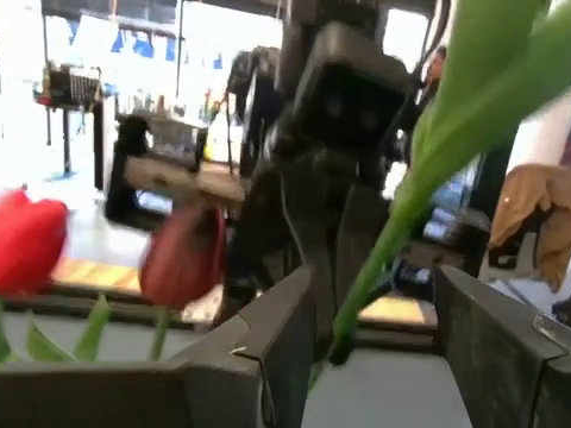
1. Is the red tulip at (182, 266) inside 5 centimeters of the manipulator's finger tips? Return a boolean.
false
